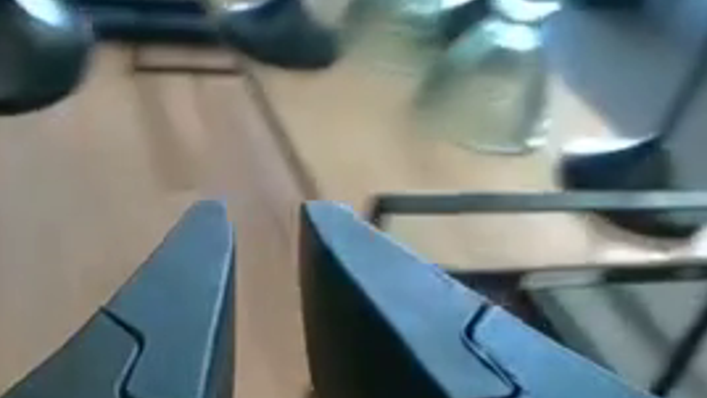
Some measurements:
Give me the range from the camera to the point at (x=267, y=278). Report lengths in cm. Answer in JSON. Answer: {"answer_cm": 53.9}
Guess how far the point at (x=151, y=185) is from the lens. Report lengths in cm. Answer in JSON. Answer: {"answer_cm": 57.9}
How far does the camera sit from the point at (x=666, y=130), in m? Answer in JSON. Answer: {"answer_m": 2.915}
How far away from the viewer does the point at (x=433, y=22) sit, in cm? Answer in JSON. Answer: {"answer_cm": 48.1}
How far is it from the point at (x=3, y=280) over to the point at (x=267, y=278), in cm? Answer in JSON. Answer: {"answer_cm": 15.9}
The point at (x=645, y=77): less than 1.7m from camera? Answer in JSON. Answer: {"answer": false}
